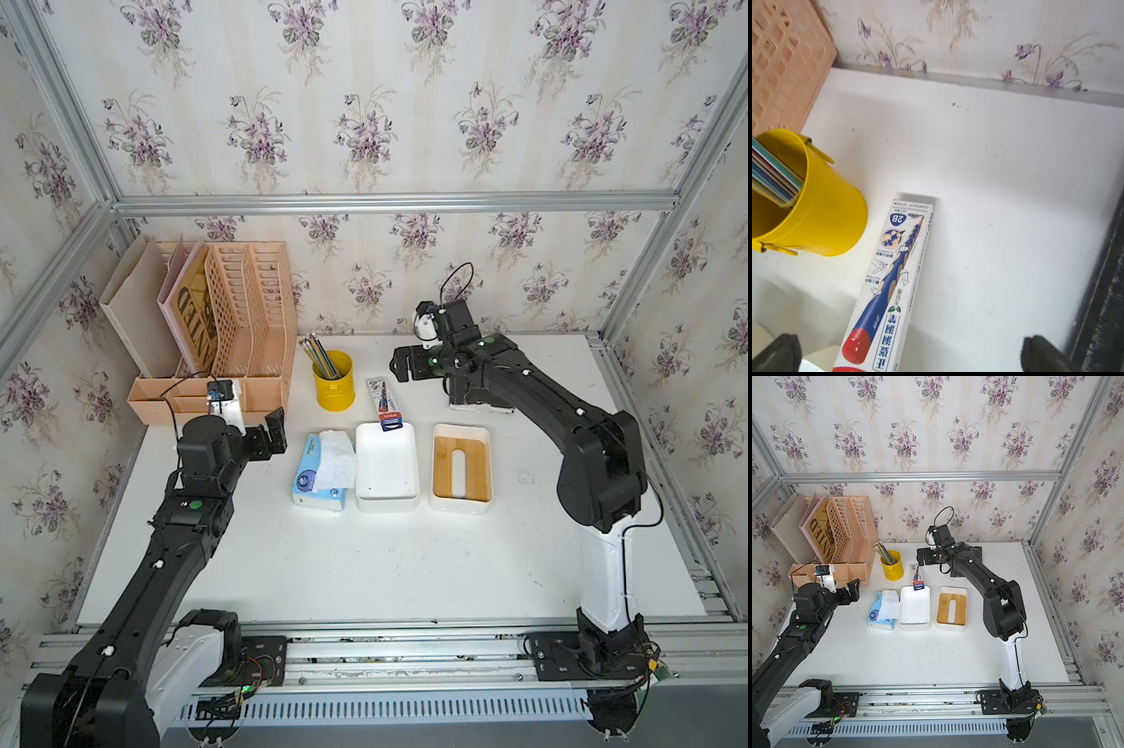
Q1. lateral offset of the red-blue-white pencil packet located at x=887, y=295 from the gripper fingers?
A1. In the left-right direction, the red-blue-white pencil packet located at x=887, y=295 is displaced from the claw by 0.7 inches left.

Q2. tcp to the red-blue-white pencil packet located at x=887, y=295 along the approach axis, how far
A2. Projected onto the approach axis, the distance from the fingertips to the red-blue-white pencil packet located at x=887, y=295 comes to 4.0 inches.

